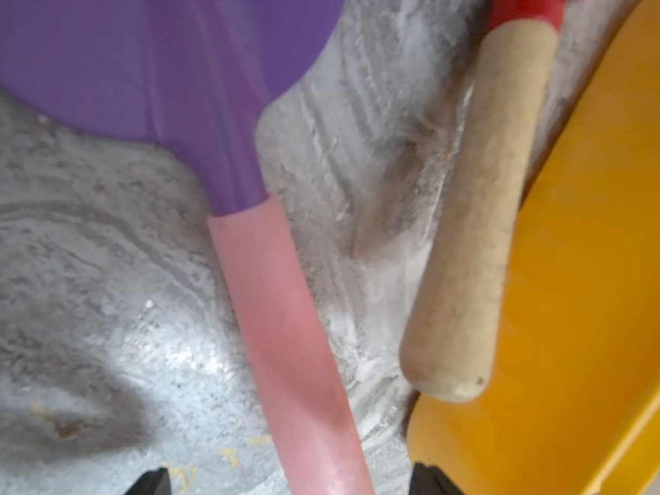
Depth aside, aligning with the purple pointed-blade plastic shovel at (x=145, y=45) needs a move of 1 inch left and 4 inches up.
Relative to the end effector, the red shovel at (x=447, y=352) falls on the right.
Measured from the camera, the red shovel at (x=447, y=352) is 3 inches away.
